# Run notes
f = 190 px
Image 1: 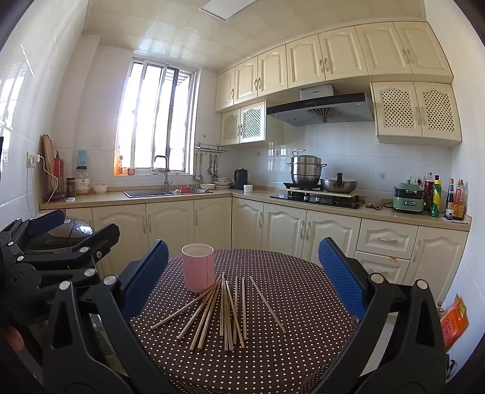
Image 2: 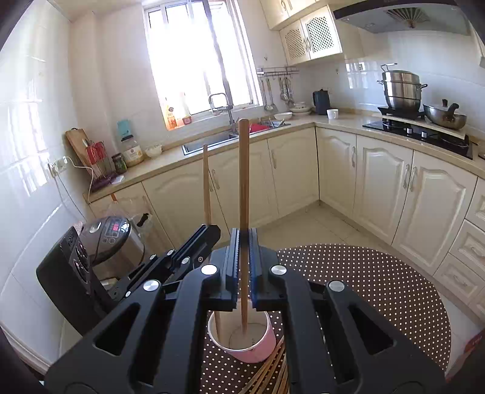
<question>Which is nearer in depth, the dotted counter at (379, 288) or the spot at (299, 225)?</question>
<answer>the dotted counter at (379, 288)</answer>
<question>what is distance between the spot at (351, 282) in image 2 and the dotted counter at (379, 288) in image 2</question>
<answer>0.06m</answer>
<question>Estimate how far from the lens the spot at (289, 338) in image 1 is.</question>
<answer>0.25m</answer>
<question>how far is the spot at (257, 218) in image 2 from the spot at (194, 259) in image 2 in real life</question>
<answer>1.30m</answer>
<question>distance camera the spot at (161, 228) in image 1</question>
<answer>1.35m</answer>
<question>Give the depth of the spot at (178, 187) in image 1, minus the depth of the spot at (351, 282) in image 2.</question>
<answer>1.68m</answer>
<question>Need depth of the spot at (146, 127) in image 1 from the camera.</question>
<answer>1.81m</answer>
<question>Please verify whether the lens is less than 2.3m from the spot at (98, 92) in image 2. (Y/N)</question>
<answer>Y</answer>
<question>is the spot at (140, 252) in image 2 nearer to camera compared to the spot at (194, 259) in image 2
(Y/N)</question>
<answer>N</answer>
